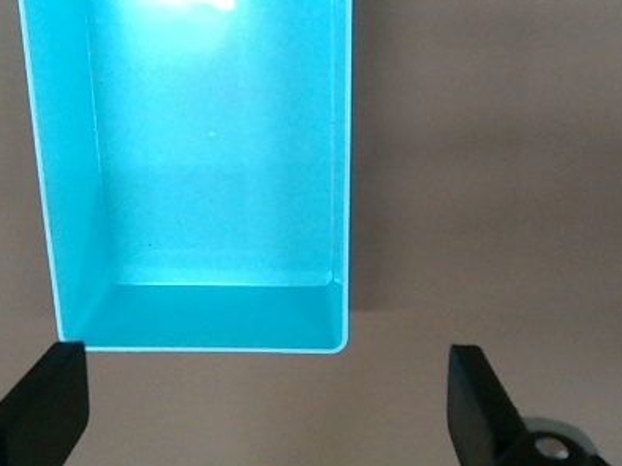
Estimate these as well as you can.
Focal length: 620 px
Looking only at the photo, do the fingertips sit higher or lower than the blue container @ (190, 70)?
lower
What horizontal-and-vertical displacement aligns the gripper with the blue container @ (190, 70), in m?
left: 0.094 meters, up: 0.097 meters
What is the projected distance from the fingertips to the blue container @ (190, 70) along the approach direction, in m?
around 0.400 meters
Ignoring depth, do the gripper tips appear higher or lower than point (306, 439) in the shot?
higher
